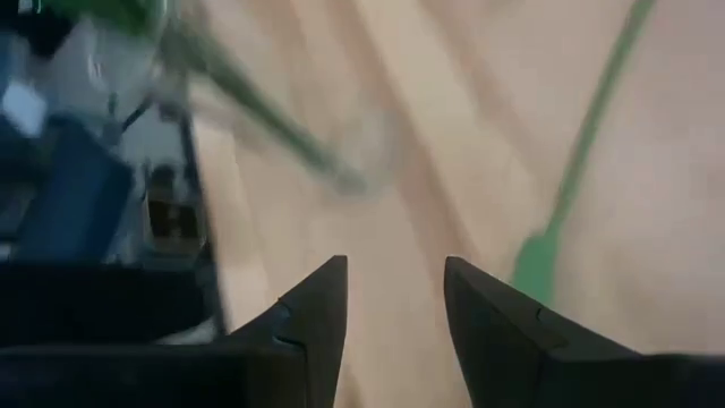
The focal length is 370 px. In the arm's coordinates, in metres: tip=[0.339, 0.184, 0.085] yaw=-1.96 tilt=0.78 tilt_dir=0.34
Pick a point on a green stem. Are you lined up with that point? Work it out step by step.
Green stem: pixel (578, 159)
Where the gripper would land, going straight down: (487, 272)
Offset right in the image ≈ 0.046 m
Offset up in the image ≈ 0.054 m
Image right, in the arm's axes = (cos(yaw), sin(yaw)) = (cos(-1.96), sin(-1.96)) = (-0.379, -0.925)
Image up, in the arm's axes = (-sin(yaw), cos(yaw)) = (0.925, -0.379)
Move = offset right × image right + offset up × image up = 0.046 × (-0.379, -0.925) + 0.054 × (0.925, -0.379) = (0.033, -0.063) m
New position = tip + move = (0.339, 0.184) + (0.033, -0.063) = (0.372, 0.121) m
Distance to move = √(0.033² + (-0.063)²) = 0.071 m
Lined up (within 0.02 m)? 0.071 ≥ 0.02, so no
